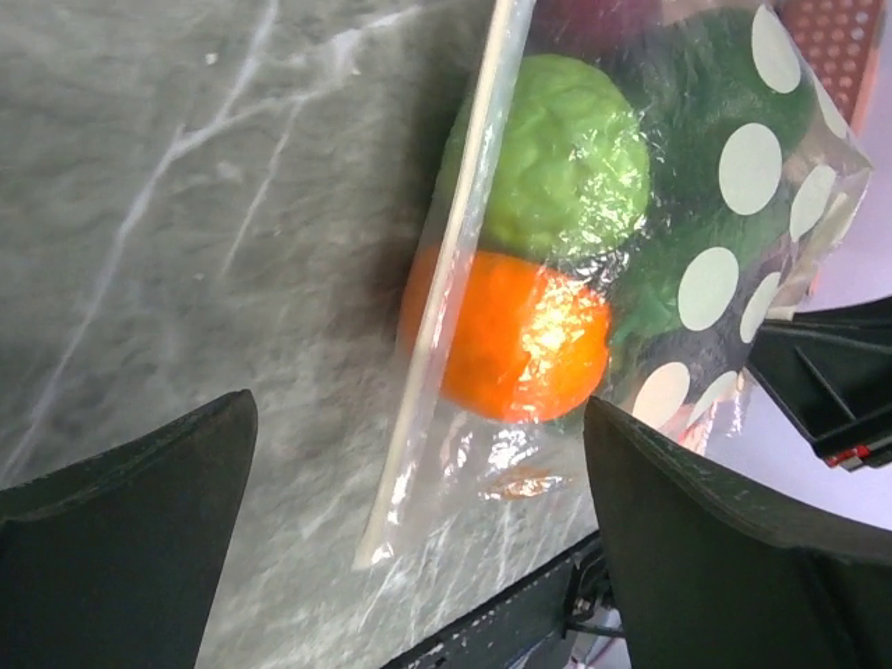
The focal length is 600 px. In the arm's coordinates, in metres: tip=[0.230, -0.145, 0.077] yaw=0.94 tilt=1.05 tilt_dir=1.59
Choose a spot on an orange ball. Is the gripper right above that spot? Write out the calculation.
Orange ball: pixel (528, 354)
Where the gripper would land: (245, 349)
Error right in the image ≈ 0.047 m
Error up in the image ≈ 0.002 m
Image right, in the arm's axes = (cos(yaw), sin(yaw)) = (cos(0.94), sin(0.94)) = (0.590, 0.808)
Image up, in the arm's axes = (-sin(yaw), cos(yaw)) = (-0.808, 0.590)
Move = error right · image right + error up · image up = 0.047 · (0.590, 0.808) + 0.002 · (-0.808, 0.590) = (0.026, 0.039) m
Goal = tip + move = (0.230, -0.145) + (0.026, 0.039) = (0.256, -0.106) m
Distance to move = √(0.026² + 0.039²) = 0.047 m
Lined up (within 0.02 m)? 0.047 ≥ 0.02, so no
